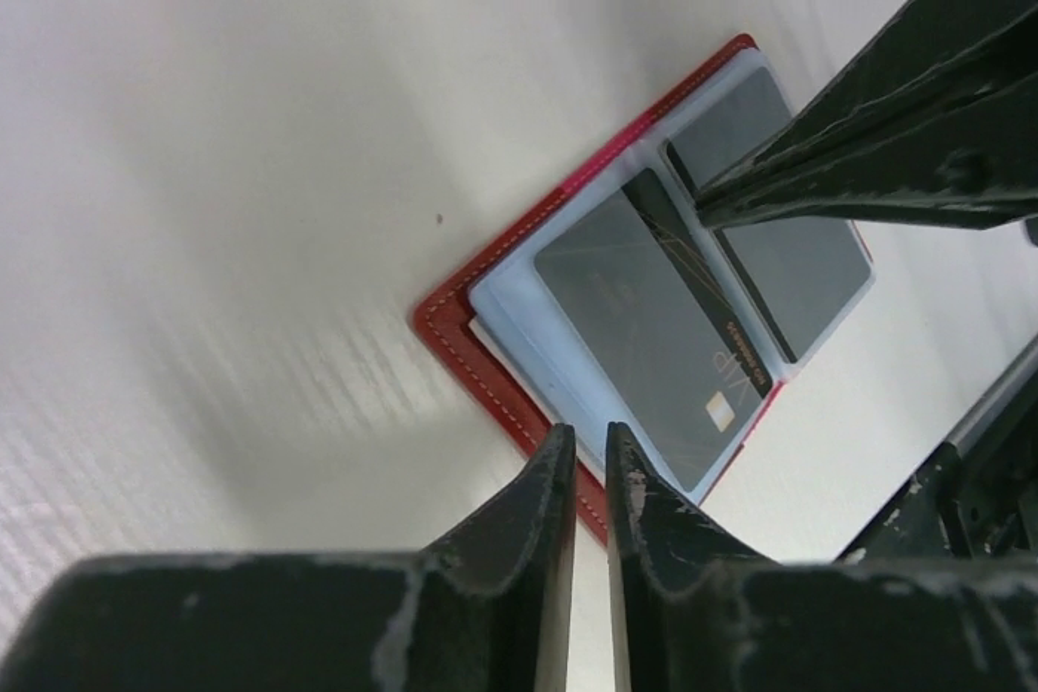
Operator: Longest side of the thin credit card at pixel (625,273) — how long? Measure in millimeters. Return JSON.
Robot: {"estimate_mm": 86}
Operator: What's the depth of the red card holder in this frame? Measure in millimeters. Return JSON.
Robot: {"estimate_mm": 164}
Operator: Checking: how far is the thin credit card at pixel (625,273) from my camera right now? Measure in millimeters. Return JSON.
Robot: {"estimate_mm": 187}
